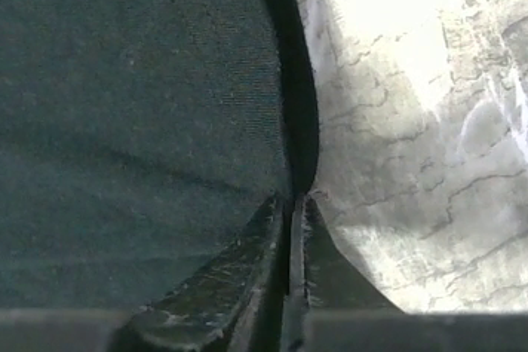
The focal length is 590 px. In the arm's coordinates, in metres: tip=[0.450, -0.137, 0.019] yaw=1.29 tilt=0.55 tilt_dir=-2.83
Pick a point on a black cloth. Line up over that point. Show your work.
Black cloth: at (70, 97)
Spot straight below the gripper: (297, 201)
Gap right in the image ≈ -0.057 m
Gap up in the image ≈ 0.026 m
Image right, in the arm's axes = (cos(yaw), sin(yaw)) = (cos(1.29), sin(1.29)) = (0.277, 0.961)
Image up, in the arm's axes = (-sin(yaw), cos(yaw)) = (-0.961, 0.277)
Move = gap right · image right + gap up · image up = -0.057 · (0.277, 0.961) + 0.026 · (-0.961, 0.277) = (-0.041, -0.048) m
Goal = tip + move = (0.450, -0.137) + (-0.041, -0.048) = (0.409, -0.185) m
Length of the move = √((-0.041)² + (-0.048)²) = 0.063 m
Already lined up (within 0.02 m)? 0.063 ≥ 0.02, so no
